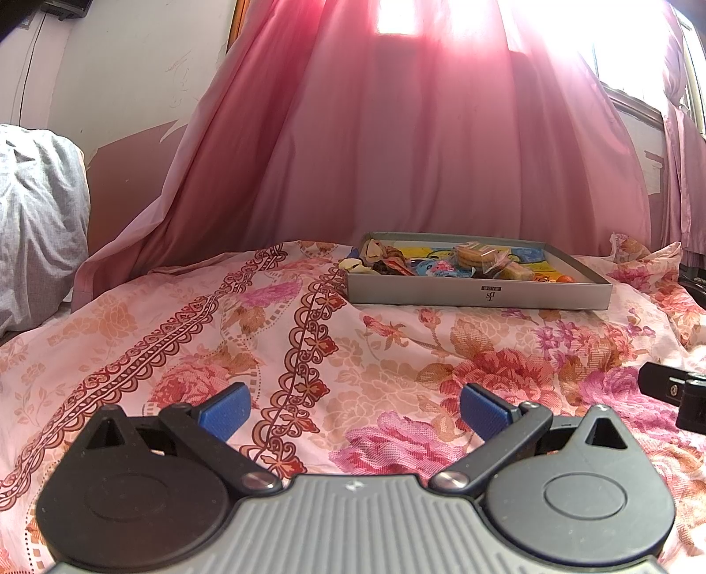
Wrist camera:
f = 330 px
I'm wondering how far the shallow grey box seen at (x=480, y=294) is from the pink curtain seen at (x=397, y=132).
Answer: 47.0 centimeters.
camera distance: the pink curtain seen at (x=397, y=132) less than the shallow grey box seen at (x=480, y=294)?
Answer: No.
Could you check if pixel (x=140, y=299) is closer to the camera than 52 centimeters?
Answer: Yes.
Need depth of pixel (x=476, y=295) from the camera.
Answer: 35.5 centimeters.
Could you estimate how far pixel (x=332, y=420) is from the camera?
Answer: 25.7 centimeters.
